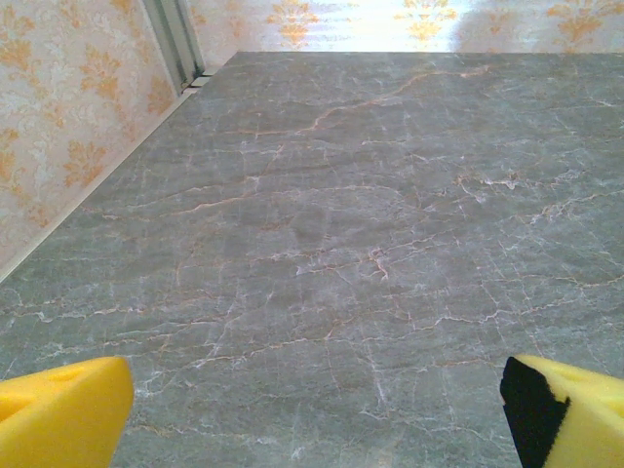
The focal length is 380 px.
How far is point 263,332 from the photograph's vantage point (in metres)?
0.193

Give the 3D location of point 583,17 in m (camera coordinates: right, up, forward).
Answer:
(0.257, 0.202, 0.353)

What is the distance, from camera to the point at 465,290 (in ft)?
0.648

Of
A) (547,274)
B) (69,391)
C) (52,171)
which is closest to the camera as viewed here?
(69,391)

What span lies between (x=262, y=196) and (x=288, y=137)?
7.6cm

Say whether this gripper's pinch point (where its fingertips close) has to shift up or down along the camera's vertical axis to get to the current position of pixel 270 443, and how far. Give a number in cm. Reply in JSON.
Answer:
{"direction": "down", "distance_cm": 5.1}

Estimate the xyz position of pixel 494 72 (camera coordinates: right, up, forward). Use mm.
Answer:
(178, 154, 360)

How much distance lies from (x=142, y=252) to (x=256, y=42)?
0.327 m

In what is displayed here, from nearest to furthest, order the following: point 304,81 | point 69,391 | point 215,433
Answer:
point 69,391 < point 215,433 < point 304,81

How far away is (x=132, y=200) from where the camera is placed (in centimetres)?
28.3

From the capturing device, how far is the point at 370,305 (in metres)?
0.198

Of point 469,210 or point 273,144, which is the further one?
point 273,144

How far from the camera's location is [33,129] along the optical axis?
12.81 inches

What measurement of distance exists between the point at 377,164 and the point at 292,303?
0.131 m

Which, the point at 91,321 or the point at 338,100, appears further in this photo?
the point at 338,100

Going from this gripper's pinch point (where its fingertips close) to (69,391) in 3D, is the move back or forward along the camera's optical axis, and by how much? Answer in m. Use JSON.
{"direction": "back", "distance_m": 0.019}

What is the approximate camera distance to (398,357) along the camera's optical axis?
176 mm

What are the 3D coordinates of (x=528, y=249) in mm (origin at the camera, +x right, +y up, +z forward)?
(123, -8, 211)

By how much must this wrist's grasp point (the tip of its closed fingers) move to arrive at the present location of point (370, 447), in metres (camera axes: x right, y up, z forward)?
(0.024, -0.050, 0.058)

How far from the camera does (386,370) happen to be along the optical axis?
173 millimetres

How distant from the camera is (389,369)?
173mm

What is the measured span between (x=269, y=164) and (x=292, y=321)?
141 millimetres

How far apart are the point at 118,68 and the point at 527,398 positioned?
459mm

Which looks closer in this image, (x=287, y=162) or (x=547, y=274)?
(x=547, y=274)

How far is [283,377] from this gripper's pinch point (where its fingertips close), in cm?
8.9

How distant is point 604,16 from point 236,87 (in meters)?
0.352

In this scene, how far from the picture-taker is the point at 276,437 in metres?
0.158
